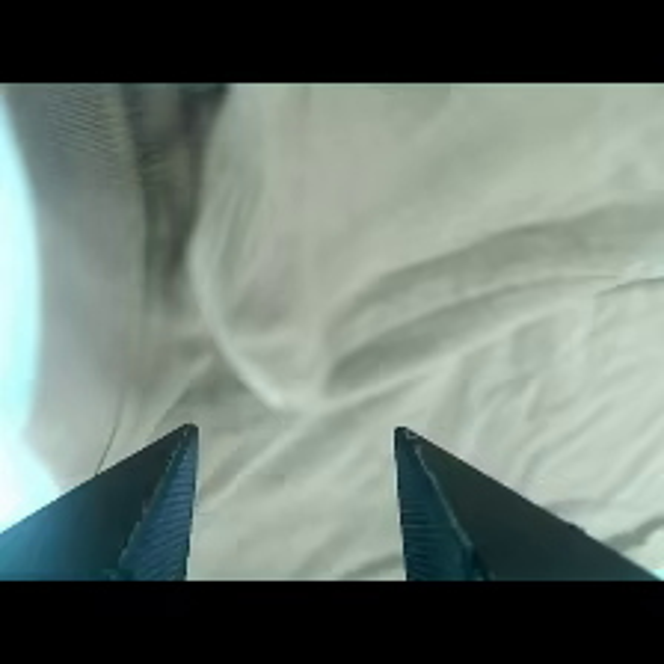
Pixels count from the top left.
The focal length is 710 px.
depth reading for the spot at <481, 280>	26.5 centimetres.
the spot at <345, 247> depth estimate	22.8 centimetres.
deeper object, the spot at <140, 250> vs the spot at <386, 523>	The spot at <386, 523>.
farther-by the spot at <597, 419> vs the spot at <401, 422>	6.7 centimetres.
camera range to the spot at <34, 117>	16.6 centimetres.
